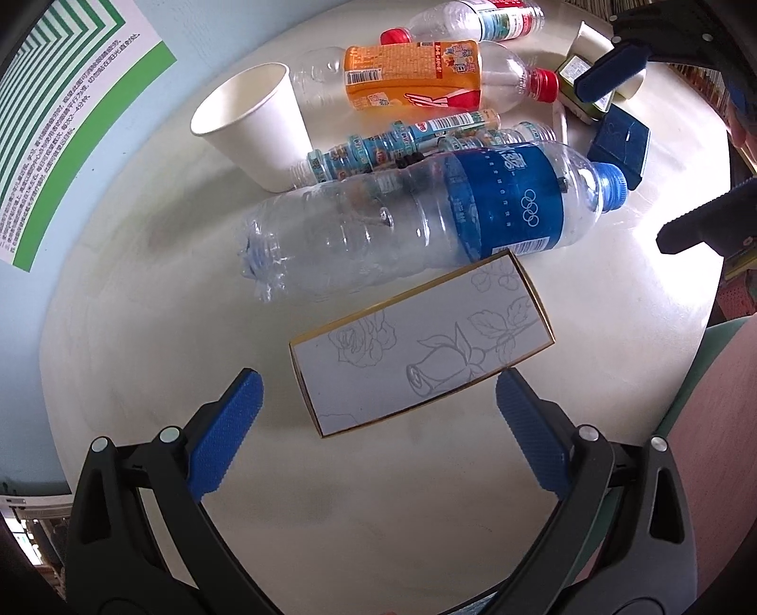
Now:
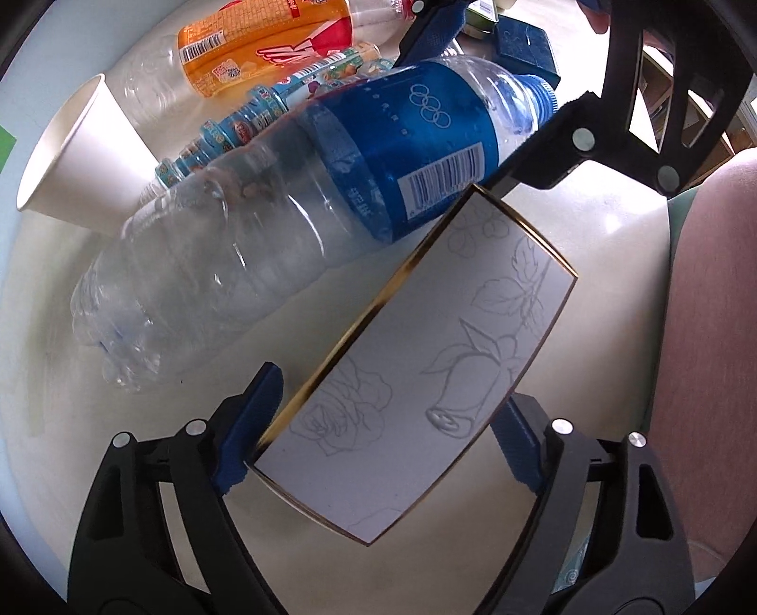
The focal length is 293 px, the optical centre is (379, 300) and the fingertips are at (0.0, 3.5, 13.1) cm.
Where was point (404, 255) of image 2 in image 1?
[444, 273]
